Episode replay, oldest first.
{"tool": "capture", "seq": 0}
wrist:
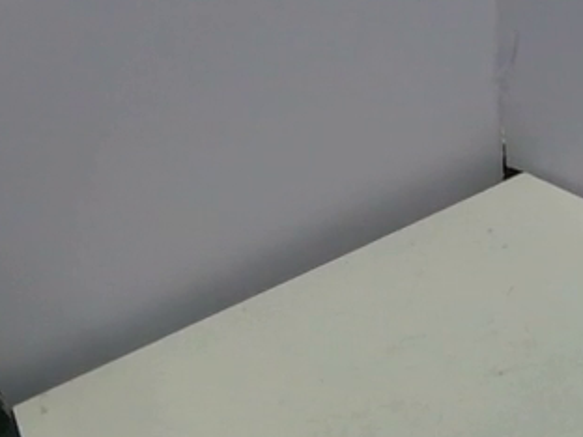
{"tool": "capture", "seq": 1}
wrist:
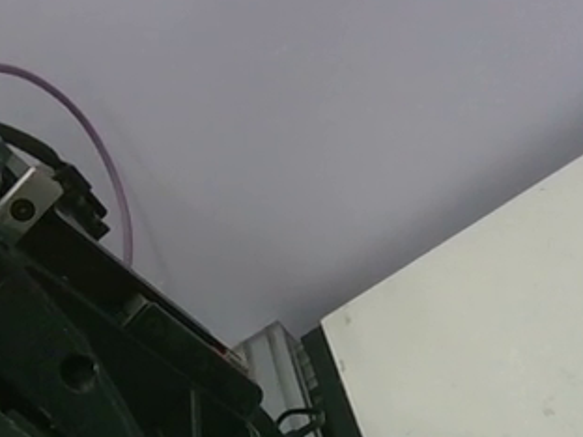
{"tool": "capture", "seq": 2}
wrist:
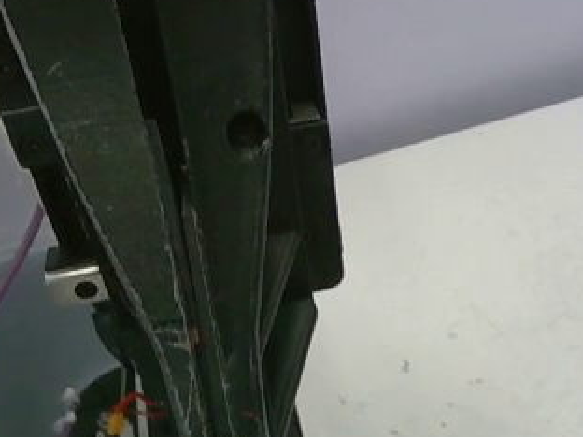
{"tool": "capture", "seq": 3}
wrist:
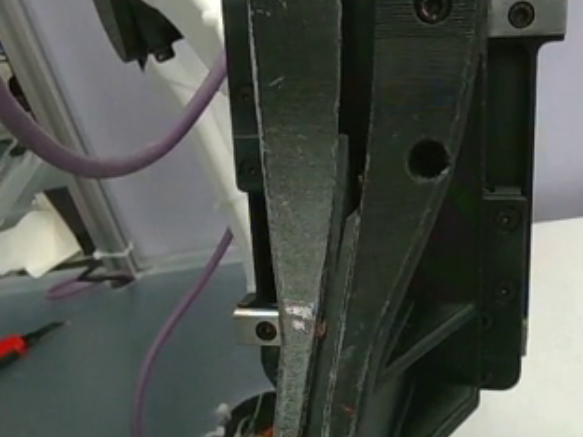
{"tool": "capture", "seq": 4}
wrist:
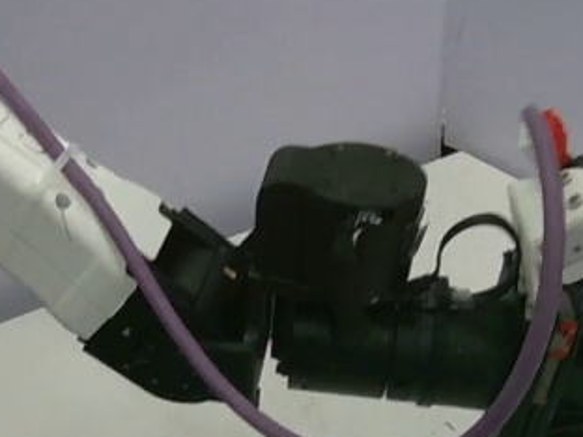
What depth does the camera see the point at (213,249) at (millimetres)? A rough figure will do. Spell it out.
three hundred twenty-nine millimetres
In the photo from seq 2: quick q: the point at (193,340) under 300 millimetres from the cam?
yep
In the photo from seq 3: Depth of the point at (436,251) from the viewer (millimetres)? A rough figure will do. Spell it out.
one hundred forty-eight millimetres
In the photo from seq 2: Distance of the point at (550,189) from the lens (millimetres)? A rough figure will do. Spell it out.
six hundred eighty-five millimetres
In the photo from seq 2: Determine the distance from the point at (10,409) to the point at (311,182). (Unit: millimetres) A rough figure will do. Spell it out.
five hundred fifty-five millimetres
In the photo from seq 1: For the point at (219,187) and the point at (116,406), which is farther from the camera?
the point at (219,187)
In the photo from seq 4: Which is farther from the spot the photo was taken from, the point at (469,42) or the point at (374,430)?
the point at (469,42)
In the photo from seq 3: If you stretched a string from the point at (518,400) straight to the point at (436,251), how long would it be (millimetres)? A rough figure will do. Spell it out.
four hundred eighty millimetres
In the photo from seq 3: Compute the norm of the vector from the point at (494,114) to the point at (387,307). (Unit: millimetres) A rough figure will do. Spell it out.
fifty-four millimetres
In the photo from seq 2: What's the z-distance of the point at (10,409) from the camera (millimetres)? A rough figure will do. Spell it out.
six hundred thirty-one millimetres
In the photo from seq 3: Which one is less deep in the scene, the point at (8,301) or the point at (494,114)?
the point at (494,114)
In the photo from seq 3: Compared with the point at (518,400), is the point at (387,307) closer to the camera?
yep
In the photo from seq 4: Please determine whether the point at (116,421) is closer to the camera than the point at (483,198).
yep
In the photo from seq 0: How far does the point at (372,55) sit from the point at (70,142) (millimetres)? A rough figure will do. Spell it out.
three hundred fifty-one millimetres
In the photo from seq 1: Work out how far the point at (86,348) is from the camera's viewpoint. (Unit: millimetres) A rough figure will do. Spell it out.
one hundred sixty-seven millimetres
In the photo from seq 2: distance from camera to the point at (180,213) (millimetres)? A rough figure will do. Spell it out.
one hundred thirty-one millimetres
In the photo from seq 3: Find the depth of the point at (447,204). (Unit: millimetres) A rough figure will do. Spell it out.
one hundred forty-six millimetres
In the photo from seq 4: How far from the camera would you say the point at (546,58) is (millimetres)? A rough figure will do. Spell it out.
eight hundred forty-seven millimetres
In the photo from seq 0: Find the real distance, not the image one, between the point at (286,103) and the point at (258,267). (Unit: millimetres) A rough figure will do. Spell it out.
one hundred ninety-nine millimetres
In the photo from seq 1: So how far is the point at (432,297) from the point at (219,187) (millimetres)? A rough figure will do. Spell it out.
two hundred thirty-six millimetres
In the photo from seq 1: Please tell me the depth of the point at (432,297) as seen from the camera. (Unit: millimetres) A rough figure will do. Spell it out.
six hundred ninety-four millimetres
